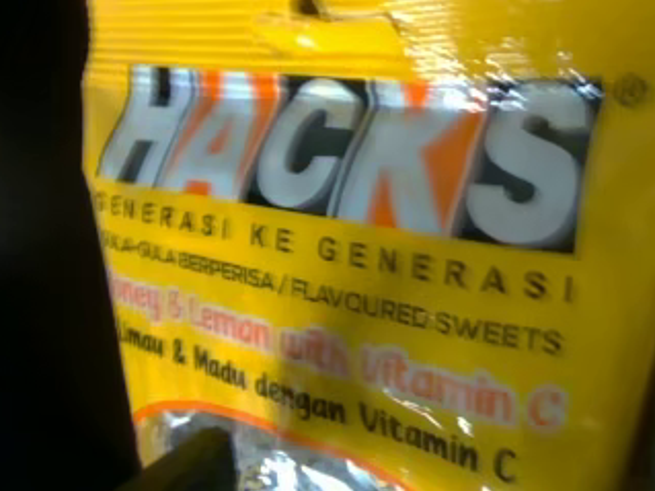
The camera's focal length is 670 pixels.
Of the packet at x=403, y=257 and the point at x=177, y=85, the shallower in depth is the packet at x=403, y=257.
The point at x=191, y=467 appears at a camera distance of 0.08 m.
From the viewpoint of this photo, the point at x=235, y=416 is 0.11 m away.
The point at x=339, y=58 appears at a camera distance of 0.10 m.
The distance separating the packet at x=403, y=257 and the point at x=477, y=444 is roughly 0.03 m.
